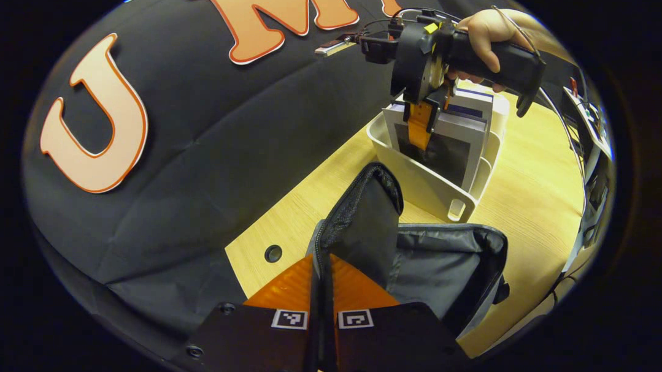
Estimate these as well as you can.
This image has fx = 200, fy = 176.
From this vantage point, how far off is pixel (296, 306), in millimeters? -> around 78 mm
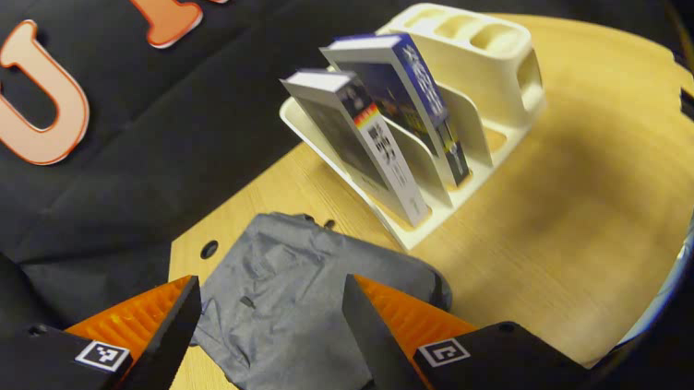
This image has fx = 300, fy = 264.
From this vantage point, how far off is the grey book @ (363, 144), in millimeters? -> around 320 mm
